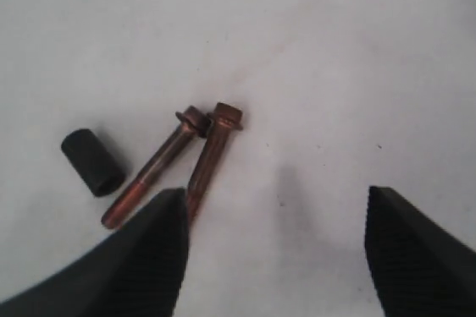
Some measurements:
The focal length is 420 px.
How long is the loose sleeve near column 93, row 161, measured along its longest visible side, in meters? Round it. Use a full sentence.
From one end to the other, the loose sleeve near column 93, row 161 is roughly 0.04m.

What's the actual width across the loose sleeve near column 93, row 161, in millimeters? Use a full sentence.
To grasp the loose sleeve near column 93, row 161, the gripper must open about 17mm.

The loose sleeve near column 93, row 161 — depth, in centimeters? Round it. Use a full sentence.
In this image, the depth of the loose sleeve near column 93, row 161 is roughly 20cm.

